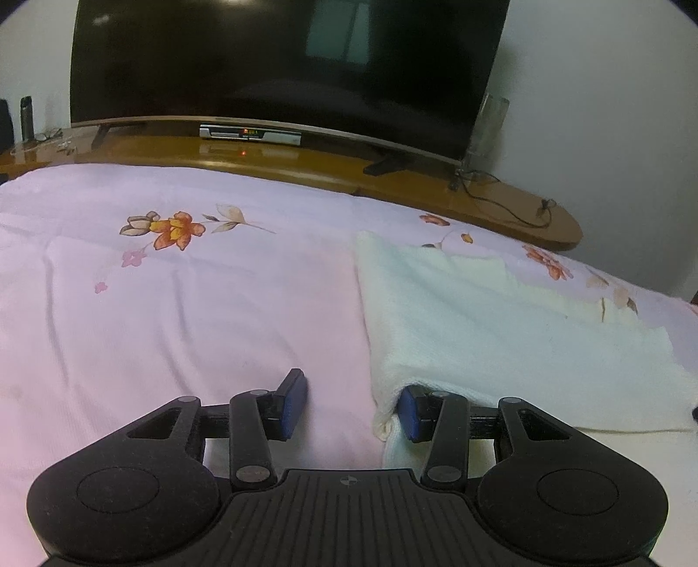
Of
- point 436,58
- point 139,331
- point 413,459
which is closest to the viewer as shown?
point 413,459

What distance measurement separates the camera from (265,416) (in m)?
0.098

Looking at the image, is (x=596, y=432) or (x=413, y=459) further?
(x=596, y=432)

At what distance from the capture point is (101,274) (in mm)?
160

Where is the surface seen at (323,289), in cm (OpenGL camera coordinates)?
(-1.7, 0.7, -19.6)

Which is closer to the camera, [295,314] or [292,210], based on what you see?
[295,314]

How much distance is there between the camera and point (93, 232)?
18.8 cm

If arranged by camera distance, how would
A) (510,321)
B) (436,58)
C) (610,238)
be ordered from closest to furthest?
(510,321) → (436,58) → (610,238)

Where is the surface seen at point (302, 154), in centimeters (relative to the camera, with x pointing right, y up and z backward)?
(-11.2, 33.5, -68.8)

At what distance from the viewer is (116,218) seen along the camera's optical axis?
207 millimetres

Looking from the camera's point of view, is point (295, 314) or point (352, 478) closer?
point (352, 478)

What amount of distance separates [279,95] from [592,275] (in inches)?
27.52

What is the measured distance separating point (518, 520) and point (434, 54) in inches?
30.35

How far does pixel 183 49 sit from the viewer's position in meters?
0.524

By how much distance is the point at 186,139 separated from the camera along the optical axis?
67.5 cm

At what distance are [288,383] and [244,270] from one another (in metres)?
0.096

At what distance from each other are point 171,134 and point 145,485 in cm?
91.2

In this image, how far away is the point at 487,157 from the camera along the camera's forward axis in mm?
900

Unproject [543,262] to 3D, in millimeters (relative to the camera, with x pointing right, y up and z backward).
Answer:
(212, 43, -319)

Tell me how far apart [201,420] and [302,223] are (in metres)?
0.195

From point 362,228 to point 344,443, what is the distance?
0.624 ft

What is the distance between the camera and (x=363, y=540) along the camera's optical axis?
0.044 meters

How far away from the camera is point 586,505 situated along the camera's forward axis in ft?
0.135
